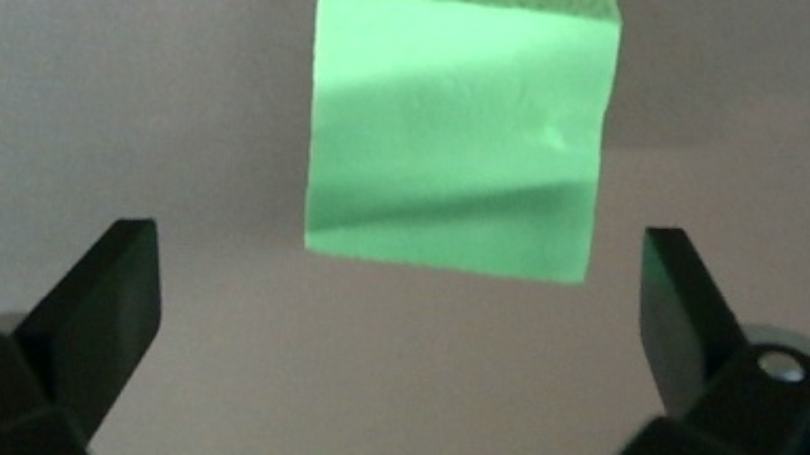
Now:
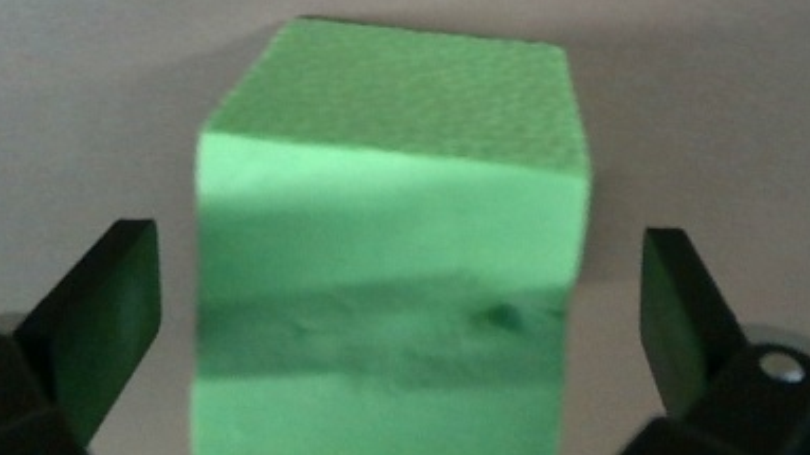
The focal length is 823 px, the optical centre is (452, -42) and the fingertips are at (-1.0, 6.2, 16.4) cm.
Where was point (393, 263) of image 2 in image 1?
[467, 95]
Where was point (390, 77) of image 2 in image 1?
out of view
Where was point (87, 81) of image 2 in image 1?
out of view
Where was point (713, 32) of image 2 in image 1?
out of view
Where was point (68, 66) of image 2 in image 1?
out of view
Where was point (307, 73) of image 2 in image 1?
out of view
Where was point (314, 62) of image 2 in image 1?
out of view
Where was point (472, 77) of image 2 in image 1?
out of view
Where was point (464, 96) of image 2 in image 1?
out of view
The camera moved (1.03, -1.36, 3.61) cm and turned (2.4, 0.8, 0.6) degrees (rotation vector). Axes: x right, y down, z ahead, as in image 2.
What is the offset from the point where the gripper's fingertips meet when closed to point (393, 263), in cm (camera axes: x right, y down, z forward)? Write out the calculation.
Same point in image 1: (467, 95)
Lens distortion: small
Corrected for the turn = (467, 95) rotated by (-2.4, -0.8, -0.6) degrees = (457, 131)
Disparity in y = 131 − 263 = -132 px
Pixels from centre = 131 − (-42) = 173 px
Depth = (focal length × move down − pixels from centre × move ahead) ÷ disparity = (823 × (-1.36) − 173 × 3.61) ÷ (-132) = (-1119.28 − 624.53) ÷ (-132) = -1743.81 ÷ (-132) = 13.2 cm
Right of the camera = (x − centre x) × depth ÷ focal length = (393 − 452) × 13.2 ÷ 823 = -0.9 cm
Down from the camera = (y − centre y) × depth ÷ focal length = (263 − (-42)) × 13.2 ÷ 823 = 4.9 cm
Offset = (right, down, depth) − fingertips = (-0.9, 4.9, 13.2) − (-1.0, 6.2, 16.4) = (0.1, -1.3, -3.2) cm
Would the fingertips close on that exact spot? maybe
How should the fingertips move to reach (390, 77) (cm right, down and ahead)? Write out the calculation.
Same point in image 1: out of view, so can't triangulate
Estimated depth ≈ 15.3 cm
Right of the camera = (x − centre x) × depth ÷ focal length = (390 − 452) × 15.3 ÷ 823 = -1.2 cm
Down from the camera = (y − centre y) × depth ÷ focal length = (77 − (-42)) × 15.3 ÷ 823 = 2.2 cm
Offset = (right, down, depth) − fingertips = (-1.2, 2.2, 15.3) − (-1.0, 6.2, 16.4) = (-0.2, -4.0, -1.1) cm
Would the fingertips close on that exact spot? no
